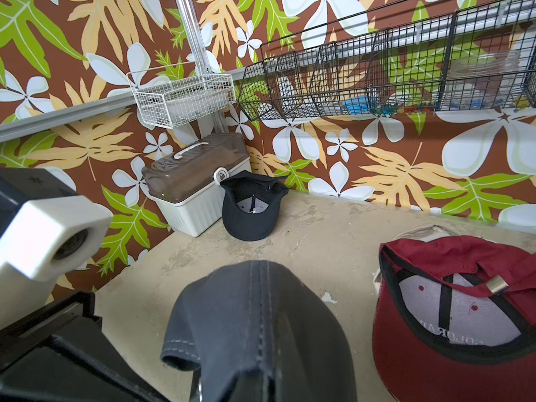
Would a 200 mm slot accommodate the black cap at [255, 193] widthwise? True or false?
True.
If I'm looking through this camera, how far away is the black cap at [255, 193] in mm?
793
